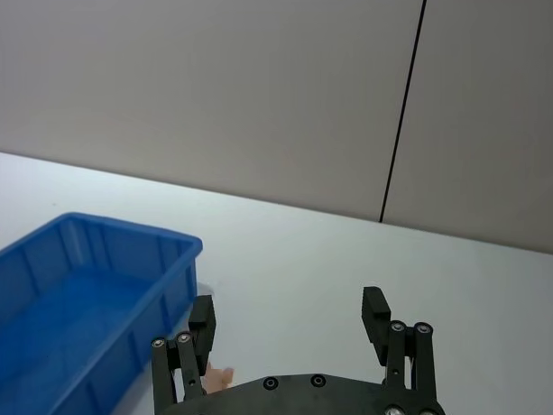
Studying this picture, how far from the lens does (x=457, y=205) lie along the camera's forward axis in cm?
52.6

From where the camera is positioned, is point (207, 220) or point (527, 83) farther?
point (207, 220)

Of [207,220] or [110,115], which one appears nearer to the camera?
[207,220]

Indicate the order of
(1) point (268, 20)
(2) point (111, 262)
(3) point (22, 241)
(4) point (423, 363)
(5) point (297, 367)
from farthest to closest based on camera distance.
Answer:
(1) point (268, 20) → (2) point (111, 262) → (3) point (22, 241) → (5) point (297, 367) → (4) point (423, 363)

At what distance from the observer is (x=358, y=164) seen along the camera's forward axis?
1.793 ft

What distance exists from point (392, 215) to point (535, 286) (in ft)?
0.682

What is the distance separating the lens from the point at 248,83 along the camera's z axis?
0.540m

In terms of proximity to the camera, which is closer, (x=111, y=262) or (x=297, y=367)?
(x=297, y=367)

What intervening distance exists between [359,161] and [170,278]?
342mm

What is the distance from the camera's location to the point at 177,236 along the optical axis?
1.254 ft

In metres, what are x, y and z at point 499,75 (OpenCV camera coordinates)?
(0.276, -0.164, 0.436)

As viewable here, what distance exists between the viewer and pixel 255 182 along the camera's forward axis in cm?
61.4

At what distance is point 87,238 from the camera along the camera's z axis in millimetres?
415

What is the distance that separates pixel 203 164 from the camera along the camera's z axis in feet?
2.054

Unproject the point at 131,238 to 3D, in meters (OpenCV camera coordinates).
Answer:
(-0.162, 0.035, 0.397)

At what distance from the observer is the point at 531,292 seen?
425 millimetres

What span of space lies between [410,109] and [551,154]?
0.611 feet

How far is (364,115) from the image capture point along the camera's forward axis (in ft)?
1.679

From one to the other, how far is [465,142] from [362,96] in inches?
6.07

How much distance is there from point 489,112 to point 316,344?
367 millimetres

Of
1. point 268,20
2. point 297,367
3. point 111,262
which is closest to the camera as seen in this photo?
point 297,367

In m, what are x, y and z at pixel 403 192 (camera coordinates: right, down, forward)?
(0.196, -0.023, 0.545)

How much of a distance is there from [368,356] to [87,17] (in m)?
0.633
